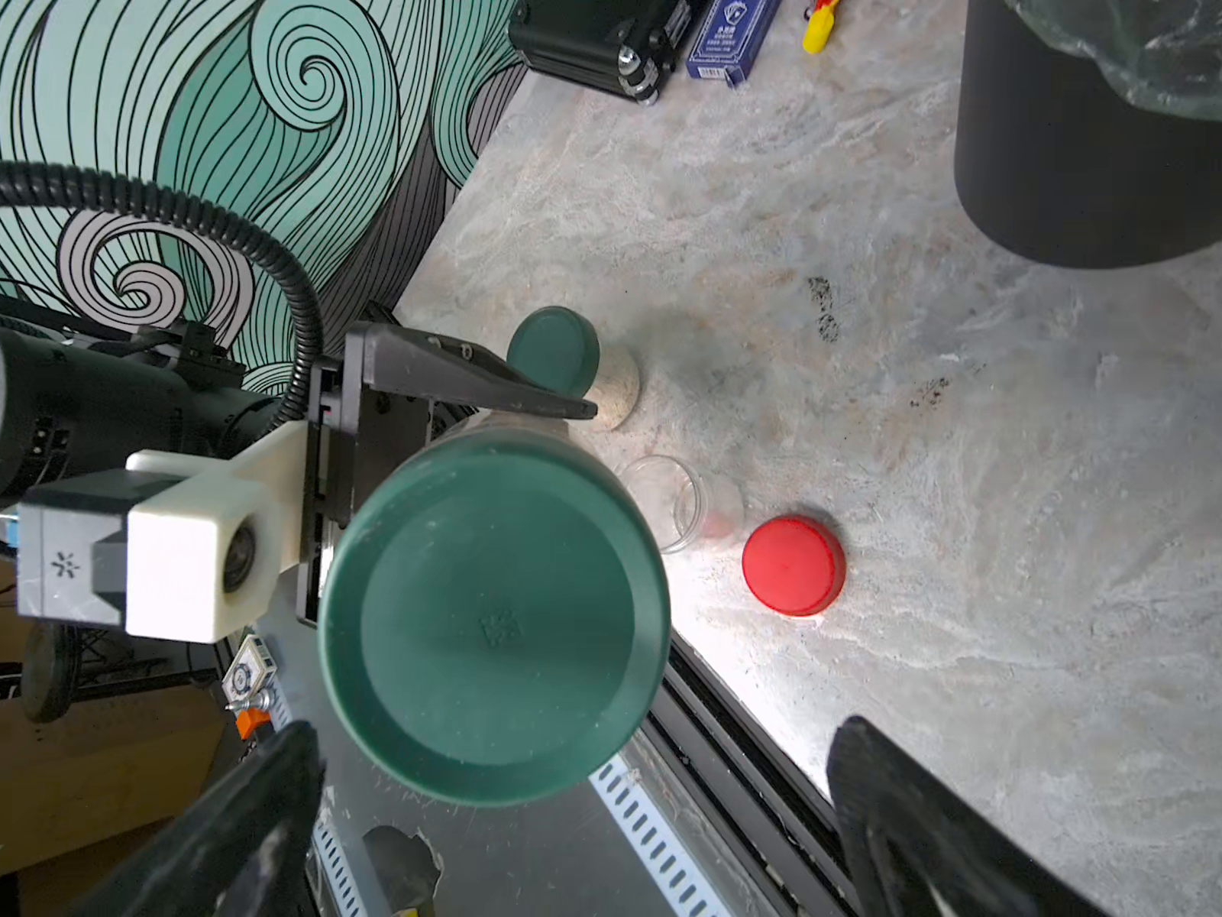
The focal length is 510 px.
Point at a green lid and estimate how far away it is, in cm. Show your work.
Location: (496, 613)
Edges: (382, 485), (609, 758)
Span in pixels = √((609 − 382)² + (758 − 485)²) = 355 px
Physical span ≈ 7.7 cm
Depth = focal length × physical span / span in pixels = 510 × 7.7 / 355 = 11.1 cm
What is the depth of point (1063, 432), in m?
0.333
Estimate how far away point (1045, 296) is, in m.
0.349
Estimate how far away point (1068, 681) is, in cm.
31.3
